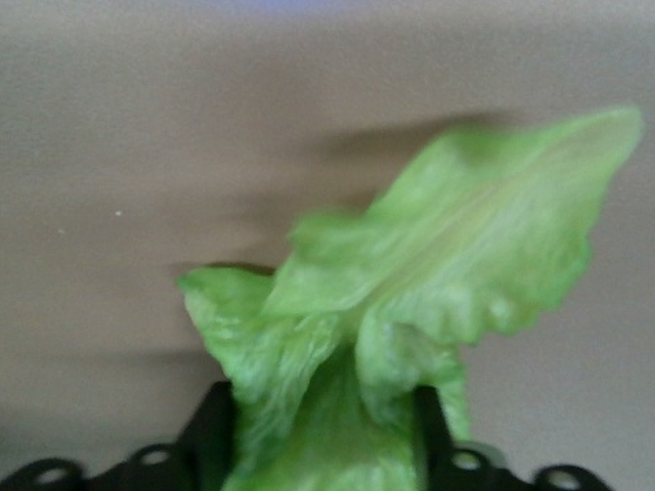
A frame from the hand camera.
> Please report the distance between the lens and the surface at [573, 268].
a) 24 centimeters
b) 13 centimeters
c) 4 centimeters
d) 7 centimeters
b
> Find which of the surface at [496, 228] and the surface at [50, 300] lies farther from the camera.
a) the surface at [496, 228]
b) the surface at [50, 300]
b
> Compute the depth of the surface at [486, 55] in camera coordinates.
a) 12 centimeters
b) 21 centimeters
a
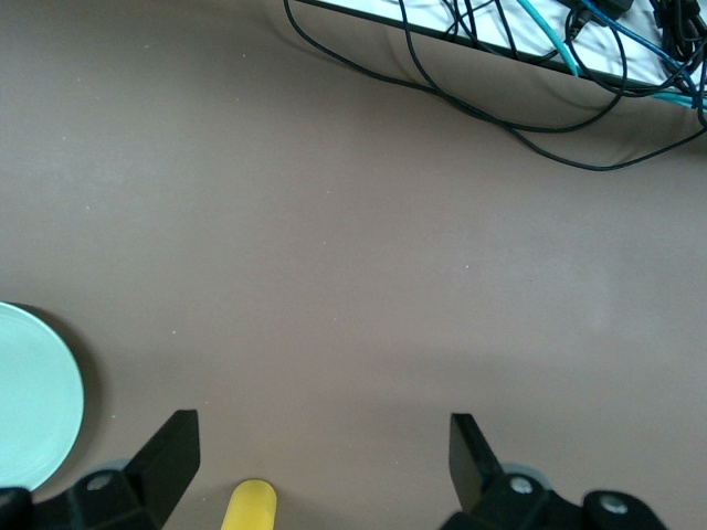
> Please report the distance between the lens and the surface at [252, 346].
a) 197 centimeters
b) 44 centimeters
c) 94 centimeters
b
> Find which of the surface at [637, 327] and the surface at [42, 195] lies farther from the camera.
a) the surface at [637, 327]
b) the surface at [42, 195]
a
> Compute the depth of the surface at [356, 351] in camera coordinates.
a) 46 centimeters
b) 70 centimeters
a
